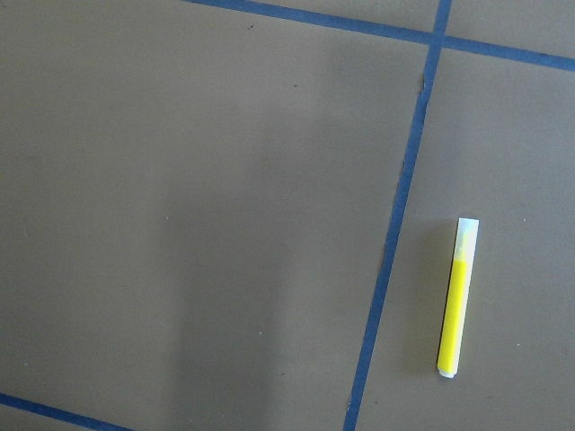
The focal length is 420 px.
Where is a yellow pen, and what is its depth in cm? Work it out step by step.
Position in the image: (464, 253)
Endpoints: (445, 376), (468, 219)
Span in the image = sqrt((468 - 445)^2 + (376 - 219)^2) = 159 px
Real span ≈ 13.2 cm
Distance from the camera = focal length * real span / span in the image = 420 * 13.2 / 159 = 34.9 cm
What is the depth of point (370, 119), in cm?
35.6
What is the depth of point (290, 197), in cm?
36.3
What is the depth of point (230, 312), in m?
0.37
